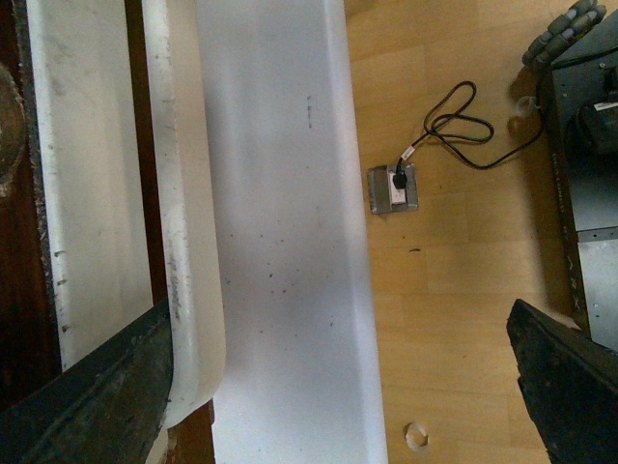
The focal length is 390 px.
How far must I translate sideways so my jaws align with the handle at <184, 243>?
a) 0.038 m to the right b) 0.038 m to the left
b
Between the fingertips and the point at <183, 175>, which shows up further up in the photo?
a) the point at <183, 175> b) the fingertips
a
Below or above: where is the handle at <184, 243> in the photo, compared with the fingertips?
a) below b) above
b
